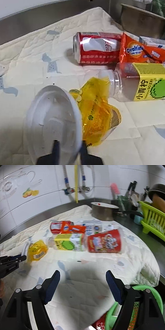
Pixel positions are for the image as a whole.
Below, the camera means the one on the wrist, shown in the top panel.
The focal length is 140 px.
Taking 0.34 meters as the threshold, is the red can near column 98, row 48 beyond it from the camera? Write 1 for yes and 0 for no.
0

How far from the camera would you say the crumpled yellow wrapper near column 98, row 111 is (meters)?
Approximately 0.156 meters

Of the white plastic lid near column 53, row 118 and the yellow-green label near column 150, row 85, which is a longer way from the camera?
The yellow-green label

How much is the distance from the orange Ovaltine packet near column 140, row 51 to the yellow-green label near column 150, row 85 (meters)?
Approximately 0.071 meters

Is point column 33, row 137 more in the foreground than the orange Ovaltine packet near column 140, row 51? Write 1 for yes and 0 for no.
1

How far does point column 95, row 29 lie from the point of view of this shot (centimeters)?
Approximately 46.6 centimeters

